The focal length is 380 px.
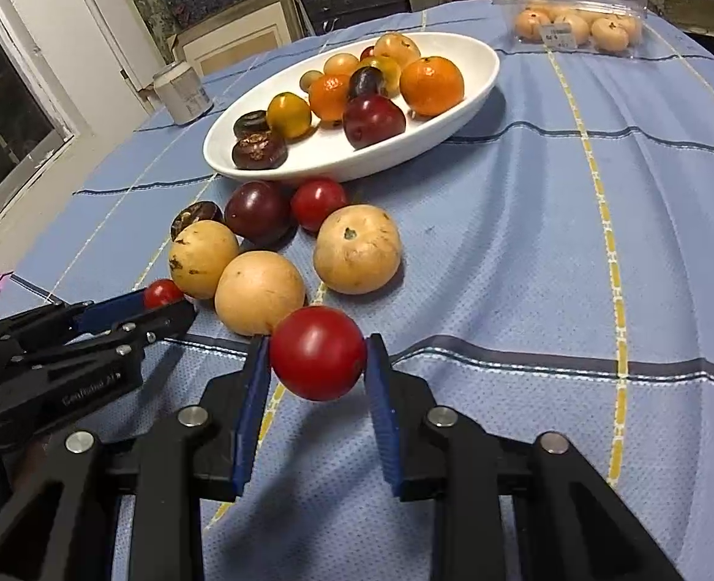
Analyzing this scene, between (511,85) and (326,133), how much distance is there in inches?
6.62

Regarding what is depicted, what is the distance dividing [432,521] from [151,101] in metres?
1.75

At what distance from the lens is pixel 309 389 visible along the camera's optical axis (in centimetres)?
11.1

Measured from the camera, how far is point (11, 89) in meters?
0.81

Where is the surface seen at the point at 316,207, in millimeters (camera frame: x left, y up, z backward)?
(22, 46, -206)

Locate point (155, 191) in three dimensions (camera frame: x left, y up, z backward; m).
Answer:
(0.216, 0.104, -0.353)

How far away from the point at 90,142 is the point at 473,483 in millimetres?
1613

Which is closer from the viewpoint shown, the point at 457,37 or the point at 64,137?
the point at 457,37

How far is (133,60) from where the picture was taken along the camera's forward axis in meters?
1.17

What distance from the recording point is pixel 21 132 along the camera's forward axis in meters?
0.92

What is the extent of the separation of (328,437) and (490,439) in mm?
89

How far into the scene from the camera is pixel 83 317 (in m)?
0.18

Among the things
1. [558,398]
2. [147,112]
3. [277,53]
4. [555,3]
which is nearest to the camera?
[558,398]

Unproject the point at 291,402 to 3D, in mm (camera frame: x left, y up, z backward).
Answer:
(28, -51, -162)

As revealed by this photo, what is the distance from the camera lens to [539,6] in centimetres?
29.8

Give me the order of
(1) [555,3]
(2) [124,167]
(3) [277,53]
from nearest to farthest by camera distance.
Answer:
(1) [555,3], (2) [124,167], (3) [277,53]

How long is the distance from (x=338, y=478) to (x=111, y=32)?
1.74 meters

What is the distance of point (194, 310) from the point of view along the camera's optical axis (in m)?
0.21

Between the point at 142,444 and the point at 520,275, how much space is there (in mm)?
159

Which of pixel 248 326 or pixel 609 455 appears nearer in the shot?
pixel 609 455

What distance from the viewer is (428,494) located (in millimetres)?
69

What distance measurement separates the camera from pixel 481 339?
0.491 feet
